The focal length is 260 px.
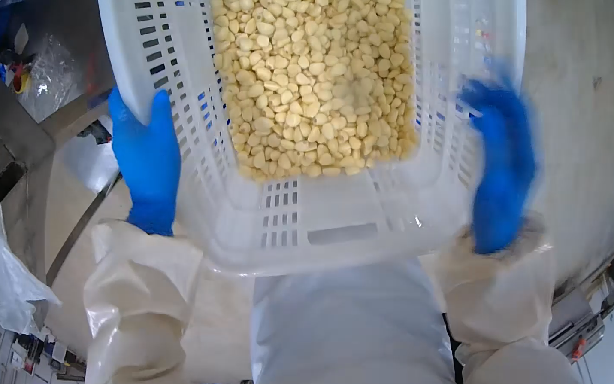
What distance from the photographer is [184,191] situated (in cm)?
29.7

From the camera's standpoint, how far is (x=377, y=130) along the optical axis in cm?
46.2

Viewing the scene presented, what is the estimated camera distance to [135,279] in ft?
0.603

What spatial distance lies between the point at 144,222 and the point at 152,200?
22mm

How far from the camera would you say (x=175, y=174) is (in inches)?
9.01

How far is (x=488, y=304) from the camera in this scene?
0.197m

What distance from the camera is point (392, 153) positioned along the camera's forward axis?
0.496 m

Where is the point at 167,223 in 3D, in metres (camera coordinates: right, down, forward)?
(-0.132, 0.028, 0.222)

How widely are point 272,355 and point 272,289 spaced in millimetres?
118

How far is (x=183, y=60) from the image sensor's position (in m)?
0.292

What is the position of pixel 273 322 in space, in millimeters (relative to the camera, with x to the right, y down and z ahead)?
(-59, 219, 403)

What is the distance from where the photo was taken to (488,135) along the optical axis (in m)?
0.156

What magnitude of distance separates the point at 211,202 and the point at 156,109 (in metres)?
0.176

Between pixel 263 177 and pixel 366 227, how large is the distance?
0.228m

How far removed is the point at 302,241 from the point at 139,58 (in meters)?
0.321

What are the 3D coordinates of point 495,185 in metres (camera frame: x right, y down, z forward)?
(0.138, -0.006, 0.157)

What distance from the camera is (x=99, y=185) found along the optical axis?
87.4 cm
